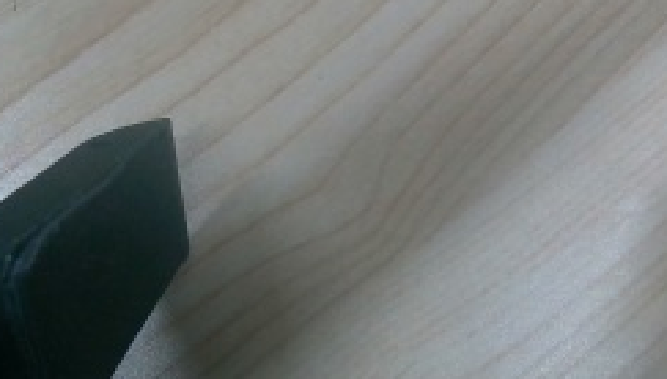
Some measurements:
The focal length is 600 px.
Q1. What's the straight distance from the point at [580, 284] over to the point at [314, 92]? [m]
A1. 0.076 m

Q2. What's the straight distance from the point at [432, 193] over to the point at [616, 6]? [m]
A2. 0.070 m

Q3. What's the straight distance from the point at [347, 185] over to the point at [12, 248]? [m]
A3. 0.081 m

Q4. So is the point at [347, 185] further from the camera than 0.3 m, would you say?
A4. Nope

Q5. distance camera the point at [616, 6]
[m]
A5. 0.144 m

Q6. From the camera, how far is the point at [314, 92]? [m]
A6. 0.143 m

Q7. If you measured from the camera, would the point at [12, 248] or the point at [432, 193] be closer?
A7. The point at [12, 248]

